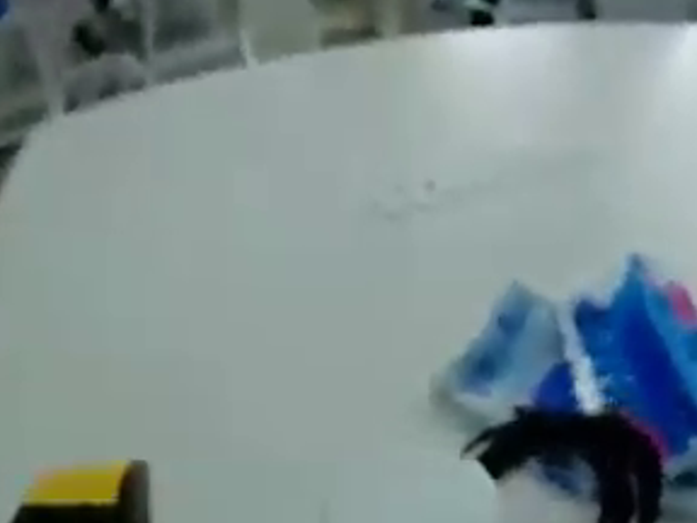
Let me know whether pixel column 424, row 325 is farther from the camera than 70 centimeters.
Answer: No
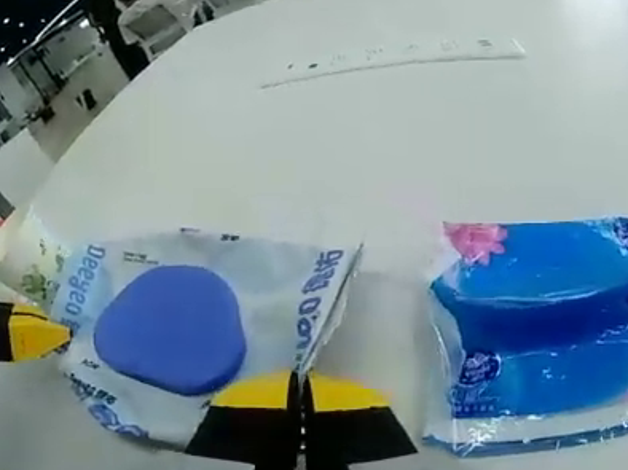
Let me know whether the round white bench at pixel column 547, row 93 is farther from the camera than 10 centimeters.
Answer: Yes
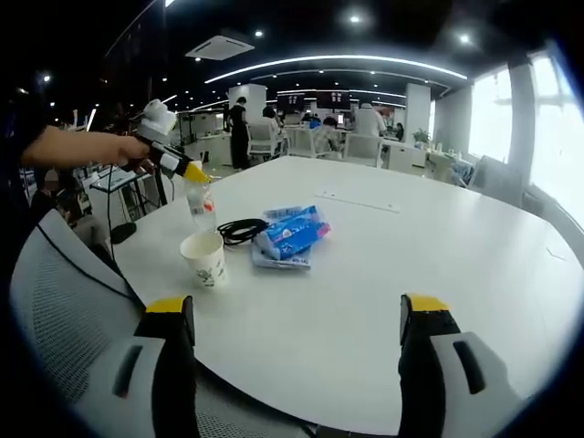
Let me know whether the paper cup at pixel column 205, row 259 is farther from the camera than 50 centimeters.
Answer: No
